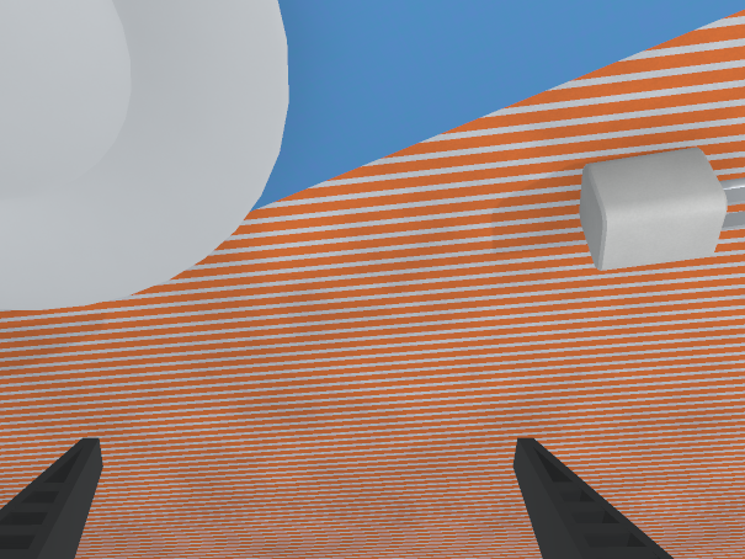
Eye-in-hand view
What is the distance that the fingertips are from the plug in millimetres?
Answer: 149 millimetres
Which of point [485, 459] and the plate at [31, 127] is closer to the fingertips?
Answer: the plate
How much space is there between your fingertips and point [590, 86] in millimetres?
Answer: 154 millimetres
